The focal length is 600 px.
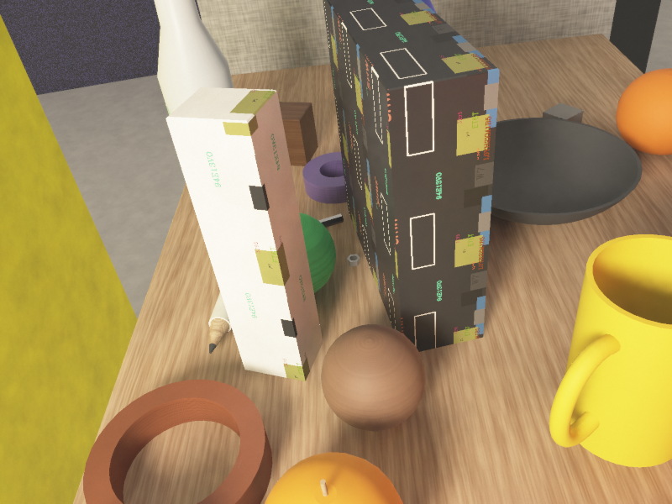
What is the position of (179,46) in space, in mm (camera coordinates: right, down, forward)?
(-123, -162, 472)

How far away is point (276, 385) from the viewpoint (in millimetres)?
407

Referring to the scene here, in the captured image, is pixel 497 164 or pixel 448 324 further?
pixel 497 164

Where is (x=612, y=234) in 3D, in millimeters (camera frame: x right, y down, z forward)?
(227, -14, 490)

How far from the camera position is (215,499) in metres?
0.320

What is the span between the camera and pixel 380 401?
1.092ft

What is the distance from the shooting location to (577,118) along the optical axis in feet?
1.972

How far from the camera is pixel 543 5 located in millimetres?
797

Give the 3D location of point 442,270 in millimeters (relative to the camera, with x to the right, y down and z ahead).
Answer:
(66, 12, 373)

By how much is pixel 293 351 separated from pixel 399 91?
182mm

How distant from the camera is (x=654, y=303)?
34.0 centimetres

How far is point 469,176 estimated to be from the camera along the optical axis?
333 millimetres

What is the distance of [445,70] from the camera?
0.303 m

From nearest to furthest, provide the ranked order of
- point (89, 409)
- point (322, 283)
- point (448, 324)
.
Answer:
point (448, 324), point (322, 283), point (89, 409)

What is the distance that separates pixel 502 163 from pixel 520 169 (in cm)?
1.7

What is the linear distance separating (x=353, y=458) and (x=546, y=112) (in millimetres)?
445

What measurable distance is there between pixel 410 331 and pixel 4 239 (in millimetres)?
620

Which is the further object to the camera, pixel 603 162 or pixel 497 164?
pixel 497 164

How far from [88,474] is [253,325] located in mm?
126

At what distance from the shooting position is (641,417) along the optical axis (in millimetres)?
307

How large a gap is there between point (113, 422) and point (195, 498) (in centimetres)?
7.0

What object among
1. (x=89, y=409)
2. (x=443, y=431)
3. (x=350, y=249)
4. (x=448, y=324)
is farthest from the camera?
(x=89, y=409)
